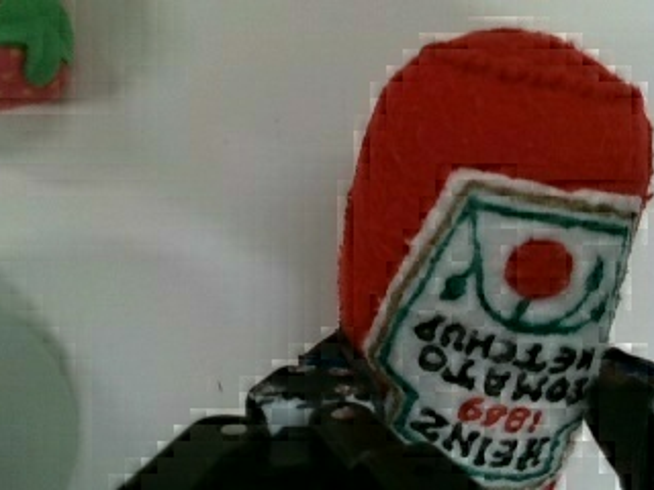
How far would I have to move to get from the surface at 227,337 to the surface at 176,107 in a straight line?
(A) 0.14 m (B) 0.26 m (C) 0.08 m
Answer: C
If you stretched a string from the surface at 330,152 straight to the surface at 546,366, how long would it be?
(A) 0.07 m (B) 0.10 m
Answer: B
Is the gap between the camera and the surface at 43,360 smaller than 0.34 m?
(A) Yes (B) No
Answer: A
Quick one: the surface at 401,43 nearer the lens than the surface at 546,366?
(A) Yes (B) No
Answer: B
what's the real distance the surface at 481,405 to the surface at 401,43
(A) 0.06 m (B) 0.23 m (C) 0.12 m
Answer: C
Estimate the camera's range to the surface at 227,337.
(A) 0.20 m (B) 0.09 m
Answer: A
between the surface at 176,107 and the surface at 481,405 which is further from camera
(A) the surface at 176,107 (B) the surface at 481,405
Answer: A
